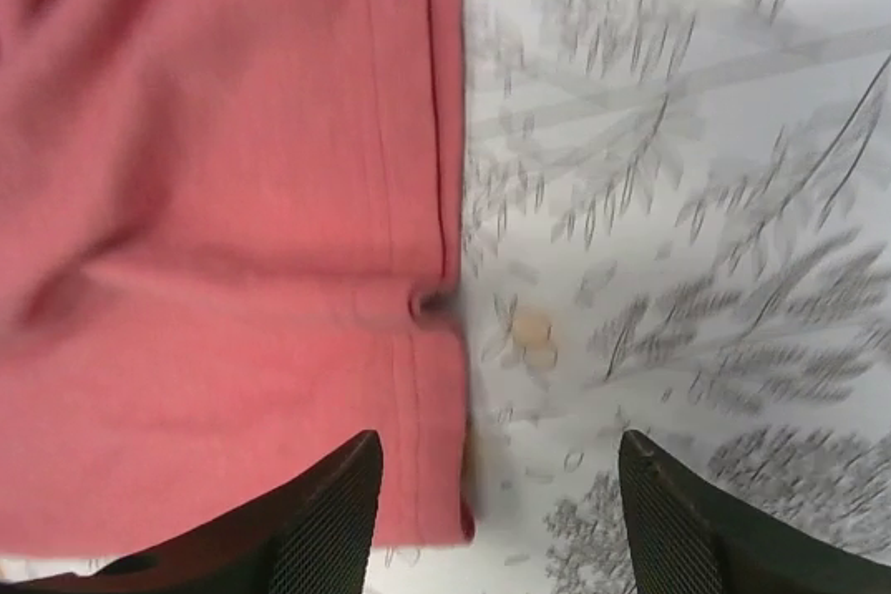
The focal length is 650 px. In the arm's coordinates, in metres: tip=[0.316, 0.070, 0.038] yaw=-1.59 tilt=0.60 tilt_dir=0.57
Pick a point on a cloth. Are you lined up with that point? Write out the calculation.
Cloth: at (218, 136)
Going straight down, the gripper lands at: (533, 401)
Gap right in the image ≈ -0.087 m
Gap up in the image ≈ 0.063 m
Image right, in the arm's axes = (cos(yaw), sin(yaw)) = (cos(-1.59), sin(-1.59)) = (-0.019, -1.000)
Image up, in the arm's axes = (-sin(yaw), cos(yaw)) = (1.000, -0.019)
Move = gap right × image right + gap up × image up = -0.087 × (-0.019, -1.000) + 0.063 × (1.000, -0.019) = (0.065, 0.086) m
Target = tip + move = (0.316, 0.070) + (0.065, 0.086) = (0.381, 0.156) m
Length of the move = √(0.065² + 0.086²) = 0.108 m
Lined up (within 0.02 m)? 0.108 ≥ 0.02, so no
